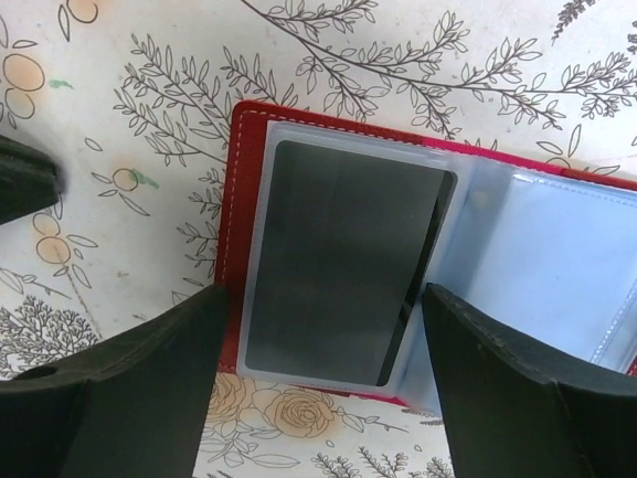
Compute the depth of the black credit card at (344, 261) in camera coordinates.
14.9 cm.
What distance separates the maroon card holder at (236, 201) from the camera?
14.5 cm.
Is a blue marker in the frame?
No.
Does the spot at (71, 118) fall at a range of less than 6 cm from the camera?
No.
At what distance from the camera does the spot at (308, 289) appear?
15.3 cm.
